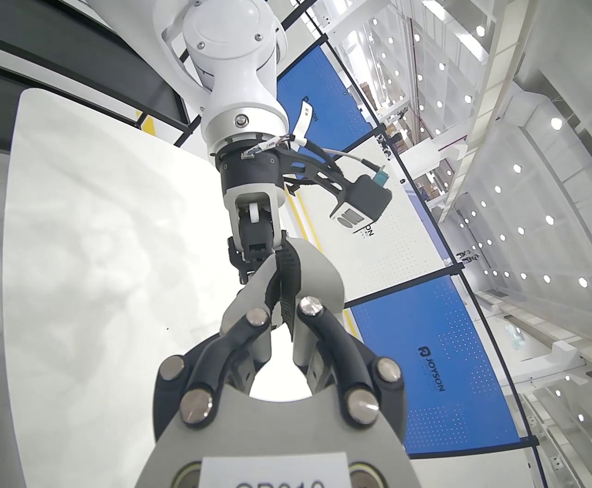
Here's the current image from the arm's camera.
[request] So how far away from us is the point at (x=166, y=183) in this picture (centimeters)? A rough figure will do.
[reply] 39 cm.
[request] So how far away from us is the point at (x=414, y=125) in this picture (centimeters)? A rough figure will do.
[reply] 416 cm.
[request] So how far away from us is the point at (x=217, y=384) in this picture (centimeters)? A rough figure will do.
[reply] 6 cm.
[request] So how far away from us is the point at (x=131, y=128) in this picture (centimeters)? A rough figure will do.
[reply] 38 cm.
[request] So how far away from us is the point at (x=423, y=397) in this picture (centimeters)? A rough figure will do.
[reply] 147 cm.
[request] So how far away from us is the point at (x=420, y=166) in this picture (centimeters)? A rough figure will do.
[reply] 314 cm.
